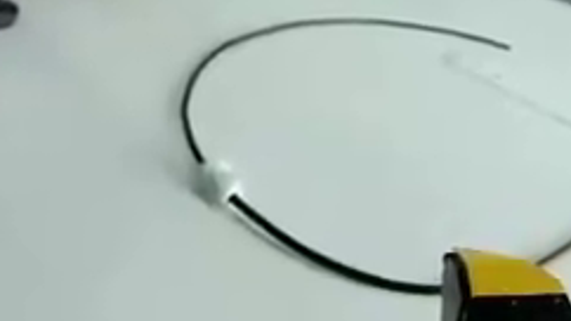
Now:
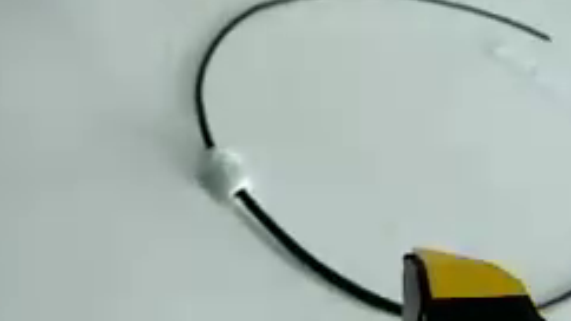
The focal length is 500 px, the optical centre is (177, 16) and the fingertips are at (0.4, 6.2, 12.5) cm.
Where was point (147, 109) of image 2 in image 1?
[138, 134]
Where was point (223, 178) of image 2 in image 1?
[215, 187]
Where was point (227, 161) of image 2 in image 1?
[218, 172]
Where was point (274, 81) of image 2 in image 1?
[255, 103]
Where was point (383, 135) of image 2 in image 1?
[358, 142]
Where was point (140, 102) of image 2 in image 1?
[131, 128]
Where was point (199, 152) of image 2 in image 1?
[190, 167]
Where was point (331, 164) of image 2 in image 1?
[312, 169]
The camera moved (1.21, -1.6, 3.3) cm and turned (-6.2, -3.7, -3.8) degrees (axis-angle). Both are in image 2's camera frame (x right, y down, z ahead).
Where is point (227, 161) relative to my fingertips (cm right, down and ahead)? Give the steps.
In image 1: (218, 172)
Lens distortion: small
Corrected for the turn = (218, 172) rotated by (6.2, 3.7, 3.8) degrees = (241, 119)
Shift in y = 119 - 161 = -42 px
Pixels from centre = 119 - 16 = 103 px
Depth = (focal length * move down - pixels from centre * move ahead) / shift = (500 * (-1.6) - 103 * 3.3) / (-42) = (-800 - 339.9) / (-42) = -1139.9 / (-42) = 27.1 cm
Right of the camera ≈ 2.8 cm
Down from the camera ≈ 8.1 cm
Offset = (right, down, depth) - fingertips = (2.8, 8.1, 27.1) - (0.4, 6.2, 12.5) = (2.4, 1.9, 14.6) cm
Between the fingers? no
